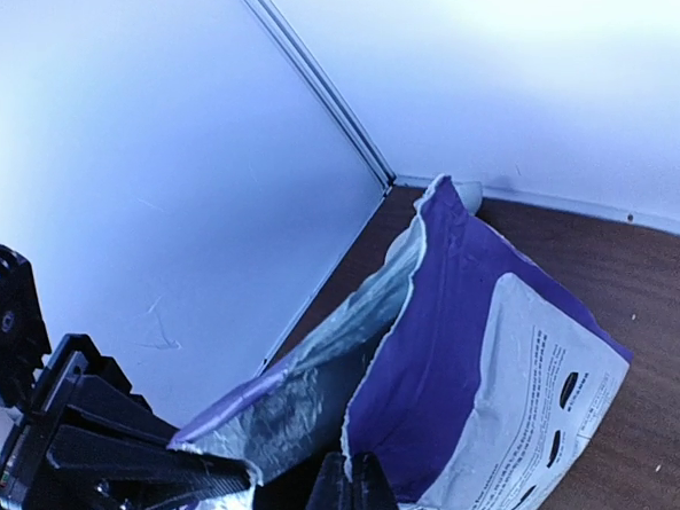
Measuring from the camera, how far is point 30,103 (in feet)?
1.224

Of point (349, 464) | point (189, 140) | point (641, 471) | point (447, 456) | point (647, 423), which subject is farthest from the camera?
point (189, 140)

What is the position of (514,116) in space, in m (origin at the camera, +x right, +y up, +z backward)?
(0.239, 0.191, -0.475)

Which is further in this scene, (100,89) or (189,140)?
(189,140)

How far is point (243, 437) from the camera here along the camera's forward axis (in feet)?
0.403

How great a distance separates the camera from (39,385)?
0.128 m

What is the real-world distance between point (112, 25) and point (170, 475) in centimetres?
56.6

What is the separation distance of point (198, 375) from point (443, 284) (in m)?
0.627

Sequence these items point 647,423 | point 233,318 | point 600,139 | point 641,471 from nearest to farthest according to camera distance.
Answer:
point 641,471, point 647,423, point 600,139, point 233,318

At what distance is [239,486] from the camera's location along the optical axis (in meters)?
0.129

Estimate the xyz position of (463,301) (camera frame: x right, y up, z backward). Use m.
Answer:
(0.039, -0.015, -0.117)

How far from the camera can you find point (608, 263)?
42.3cm

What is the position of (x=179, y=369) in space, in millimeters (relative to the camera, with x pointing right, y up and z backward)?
(-276, -196, -610)

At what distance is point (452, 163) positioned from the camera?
653 millimetres

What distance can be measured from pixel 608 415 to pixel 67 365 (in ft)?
1.535

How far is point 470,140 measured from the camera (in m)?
0.574

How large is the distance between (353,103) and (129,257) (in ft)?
1.536

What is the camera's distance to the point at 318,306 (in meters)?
0.677

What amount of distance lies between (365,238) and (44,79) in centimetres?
59.3

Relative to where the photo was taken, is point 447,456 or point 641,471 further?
point 641,471

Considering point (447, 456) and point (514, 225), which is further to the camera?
point (514, 225)

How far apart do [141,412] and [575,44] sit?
0.485 metres

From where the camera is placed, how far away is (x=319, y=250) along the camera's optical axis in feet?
2.462
